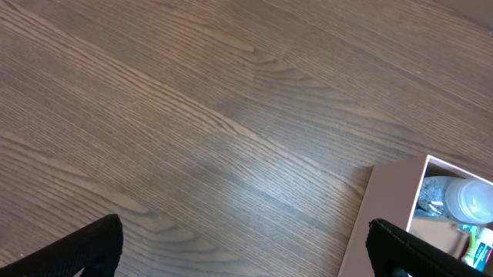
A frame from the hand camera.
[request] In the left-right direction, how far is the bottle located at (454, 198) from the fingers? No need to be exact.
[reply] 20 cm to the right
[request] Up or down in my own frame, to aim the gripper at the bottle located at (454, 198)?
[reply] Down
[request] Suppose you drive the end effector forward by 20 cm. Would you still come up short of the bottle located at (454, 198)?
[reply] Nope
